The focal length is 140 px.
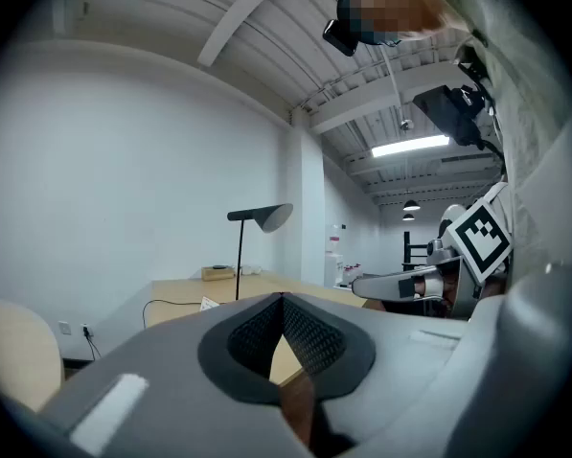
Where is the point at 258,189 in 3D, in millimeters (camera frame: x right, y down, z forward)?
(-284, -410, 1433)

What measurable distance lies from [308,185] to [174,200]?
139.7 centimetres

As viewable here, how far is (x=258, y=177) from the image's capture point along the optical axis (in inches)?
56.17

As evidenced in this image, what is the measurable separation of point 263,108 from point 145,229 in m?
1.69

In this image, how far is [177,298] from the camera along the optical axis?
1.951 feet

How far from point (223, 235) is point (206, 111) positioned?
1147 millimetres

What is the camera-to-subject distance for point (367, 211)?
183.84 inches

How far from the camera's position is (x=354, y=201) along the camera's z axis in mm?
3689

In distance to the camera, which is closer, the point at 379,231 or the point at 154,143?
the point at 154,143

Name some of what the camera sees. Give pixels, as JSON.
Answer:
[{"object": "card stand", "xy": [209, 305]}]

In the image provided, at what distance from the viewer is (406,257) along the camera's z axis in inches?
125.39

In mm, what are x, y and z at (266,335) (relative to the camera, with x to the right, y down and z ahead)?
(-12, 73, 85)

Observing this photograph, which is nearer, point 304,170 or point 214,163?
point 214,163

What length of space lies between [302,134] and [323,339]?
206.4 cm

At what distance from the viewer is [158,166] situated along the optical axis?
761mm

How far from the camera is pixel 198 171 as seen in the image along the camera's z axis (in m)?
0.99

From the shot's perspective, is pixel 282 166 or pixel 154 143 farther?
pixel 282 166

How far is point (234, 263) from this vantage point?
1233mm
